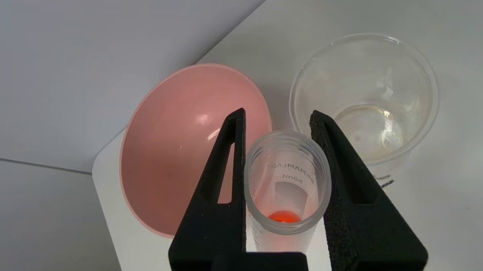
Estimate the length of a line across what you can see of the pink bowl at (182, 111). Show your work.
Real span ≈ 14.9 cm
Edge pixels: (127, 201), (244, 74)
Span in pixels = √((244 − 127)² + (201 − 74)²) = 173 px
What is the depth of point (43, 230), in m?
0.422
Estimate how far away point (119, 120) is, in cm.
35.4
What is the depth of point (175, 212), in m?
0.249
